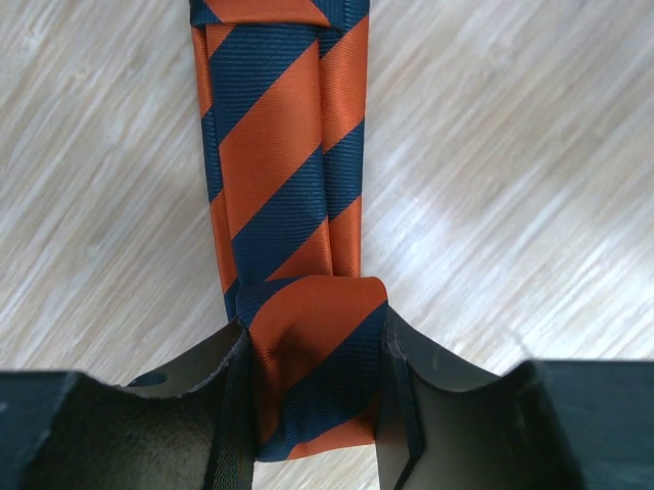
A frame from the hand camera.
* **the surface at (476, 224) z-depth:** 150 mm.
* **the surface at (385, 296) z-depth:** 117 mm.
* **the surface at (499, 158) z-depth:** 145 mm.
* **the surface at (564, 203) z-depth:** 151 mm.
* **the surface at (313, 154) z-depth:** 127 mm.
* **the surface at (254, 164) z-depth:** 127 mm.
